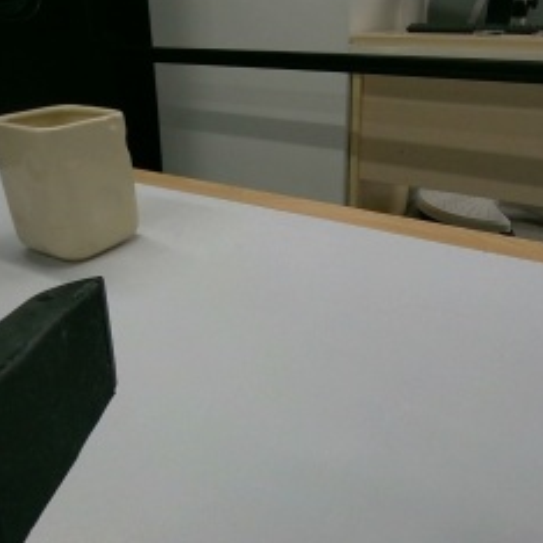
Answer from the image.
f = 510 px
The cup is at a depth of 35.2 cm.
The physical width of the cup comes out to 9.7 cm.
